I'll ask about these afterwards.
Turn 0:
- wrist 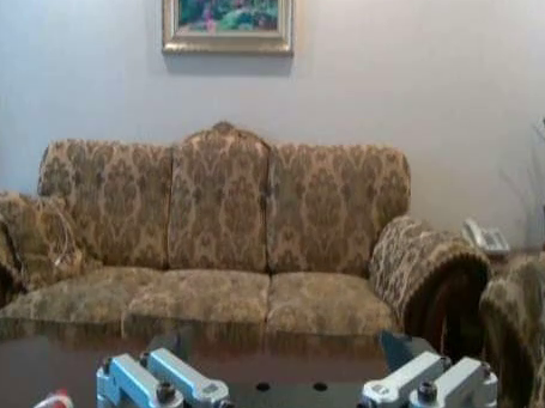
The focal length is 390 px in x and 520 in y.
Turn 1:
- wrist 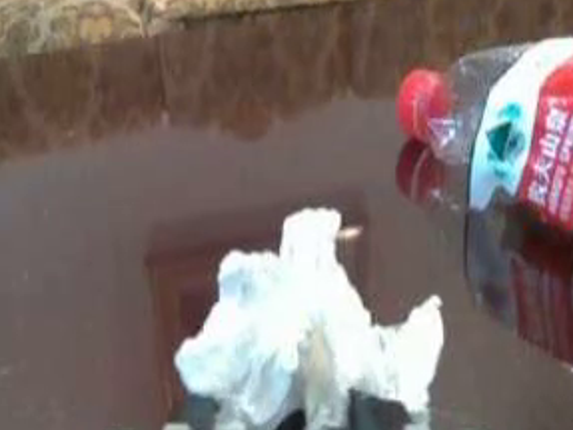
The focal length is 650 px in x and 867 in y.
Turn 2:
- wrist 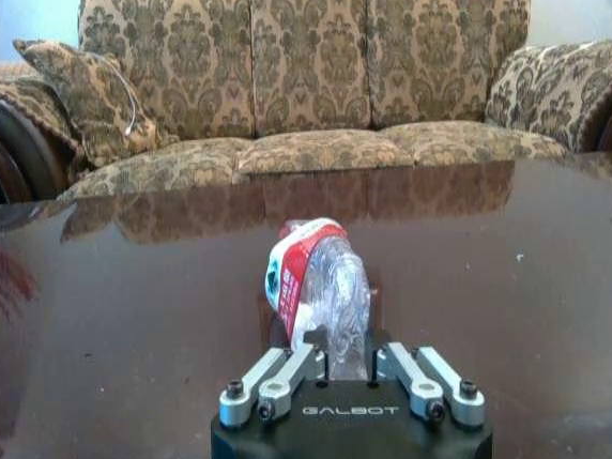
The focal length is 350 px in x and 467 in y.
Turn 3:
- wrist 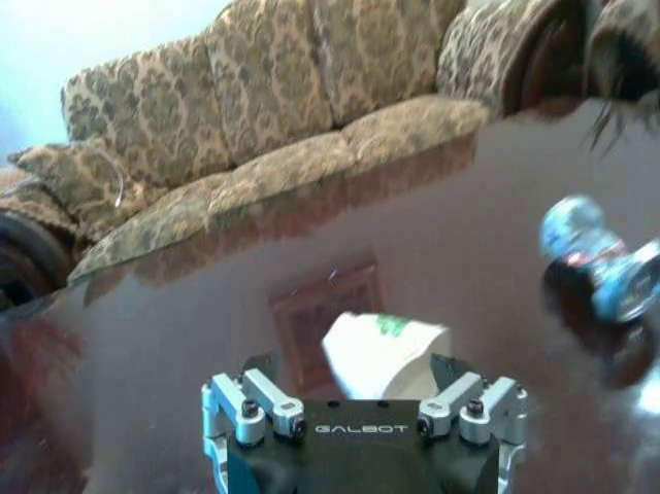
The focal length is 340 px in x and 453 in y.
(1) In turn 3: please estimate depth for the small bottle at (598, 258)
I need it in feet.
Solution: 1.0 feet.
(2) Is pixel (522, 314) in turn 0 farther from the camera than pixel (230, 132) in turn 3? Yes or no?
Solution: No.
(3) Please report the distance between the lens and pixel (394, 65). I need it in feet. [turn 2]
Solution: 5.1 feet.
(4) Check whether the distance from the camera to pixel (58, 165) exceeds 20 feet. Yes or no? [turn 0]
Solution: No.
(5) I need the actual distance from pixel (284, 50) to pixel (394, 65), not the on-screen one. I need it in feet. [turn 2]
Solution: 1.7 feet.
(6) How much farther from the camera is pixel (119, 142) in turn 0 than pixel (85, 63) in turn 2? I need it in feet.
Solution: 3.2 feet.
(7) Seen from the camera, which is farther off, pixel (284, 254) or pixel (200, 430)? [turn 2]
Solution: Pixel (284, 254).
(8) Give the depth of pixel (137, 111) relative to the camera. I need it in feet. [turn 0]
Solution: 7.9 feet.
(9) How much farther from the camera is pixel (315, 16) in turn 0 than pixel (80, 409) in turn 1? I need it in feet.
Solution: 6.9 feet.
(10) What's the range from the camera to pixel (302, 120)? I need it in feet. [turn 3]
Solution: 5.5 feet.
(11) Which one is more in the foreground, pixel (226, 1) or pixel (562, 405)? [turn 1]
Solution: Pixel (562, 405).
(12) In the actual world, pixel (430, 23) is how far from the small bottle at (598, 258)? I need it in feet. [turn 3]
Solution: 5.2 feet.
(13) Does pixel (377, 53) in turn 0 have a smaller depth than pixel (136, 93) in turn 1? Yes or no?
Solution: No.
